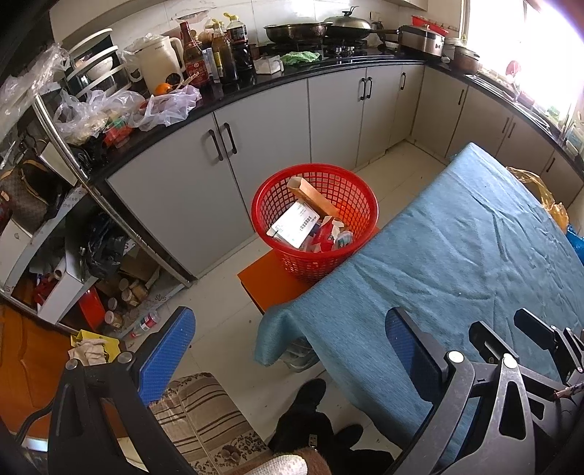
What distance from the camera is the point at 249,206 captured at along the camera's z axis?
3.288 feet

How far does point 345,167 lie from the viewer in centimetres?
129.6

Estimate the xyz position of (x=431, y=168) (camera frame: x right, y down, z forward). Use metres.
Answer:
(1.085, -0.577, 1.421)

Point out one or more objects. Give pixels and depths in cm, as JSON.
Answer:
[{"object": "blue-clothed table", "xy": [474, 249], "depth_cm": 29.4}, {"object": "orange stool", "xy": [270, 283], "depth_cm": 48.2}]

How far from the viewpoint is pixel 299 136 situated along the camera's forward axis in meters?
0.888

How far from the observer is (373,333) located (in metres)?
0.250

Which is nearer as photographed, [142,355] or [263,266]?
[142,355]

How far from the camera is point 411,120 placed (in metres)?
1.408

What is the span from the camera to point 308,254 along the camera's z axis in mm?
307

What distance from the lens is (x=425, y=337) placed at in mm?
77

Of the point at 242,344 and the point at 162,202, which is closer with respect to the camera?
the point at 162,202

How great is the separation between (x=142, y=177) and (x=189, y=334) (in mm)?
671

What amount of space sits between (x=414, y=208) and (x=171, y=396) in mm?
728

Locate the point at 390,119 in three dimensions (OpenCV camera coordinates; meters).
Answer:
(0.667, -0.831, 1.234)

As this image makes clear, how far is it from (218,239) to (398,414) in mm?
975

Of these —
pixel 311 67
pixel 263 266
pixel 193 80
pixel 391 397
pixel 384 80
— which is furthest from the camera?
pixel 384 80

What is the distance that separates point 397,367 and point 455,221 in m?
0.273

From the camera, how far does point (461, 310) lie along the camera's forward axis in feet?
0.811
